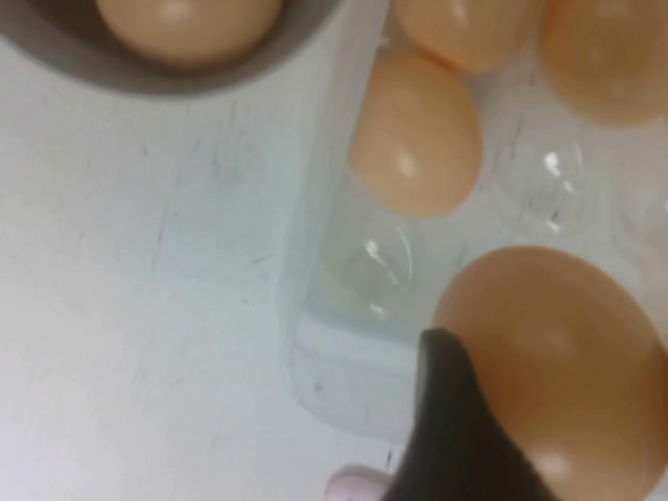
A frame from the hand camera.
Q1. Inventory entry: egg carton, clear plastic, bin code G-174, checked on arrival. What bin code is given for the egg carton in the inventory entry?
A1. G-174

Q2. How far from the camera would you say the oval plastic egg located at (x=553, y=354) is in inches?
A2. Measured from the camera, the oval plastic egg located at (x=553, y=354) is 5.0 inches away.

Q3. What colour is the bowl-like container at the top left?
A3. The container is dark grey.

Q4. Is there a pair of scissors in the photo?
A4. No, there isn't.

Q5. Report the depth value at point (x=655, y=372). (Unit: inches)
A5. Measured from the camera, point (x=655, y=372) is 5.0 inches away.

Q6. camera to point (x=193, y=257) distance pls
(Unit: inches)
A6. From where the picture was taken, point (x=193, y=257) is about 9.6 inches away.

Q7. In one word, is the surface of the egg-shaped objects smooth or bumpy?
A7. Smooth

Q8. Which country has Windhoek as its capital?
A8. Namibia

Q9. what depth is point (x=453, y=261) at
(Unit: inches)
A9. From the lens, point (x=453, y=261) is about 10.4 inches away.

